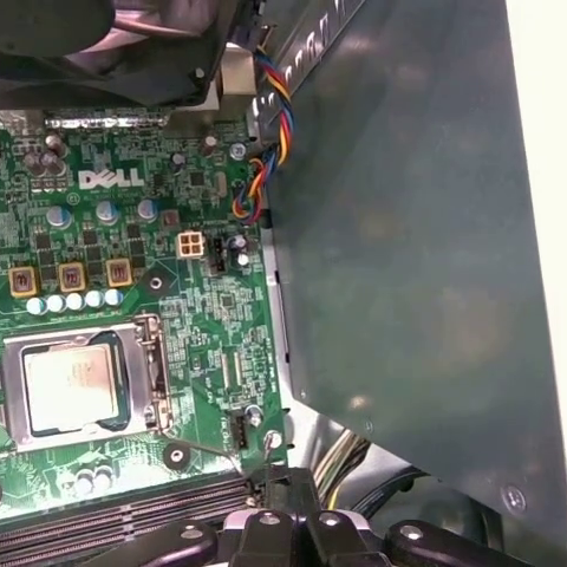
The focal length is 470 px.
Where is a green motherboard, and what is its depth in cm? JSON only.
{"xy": [78, 353], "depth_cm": 18.8}
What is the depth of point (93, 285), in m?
0.194
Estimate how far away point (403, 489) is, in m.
0.243
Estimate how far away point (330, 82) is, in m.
0.151
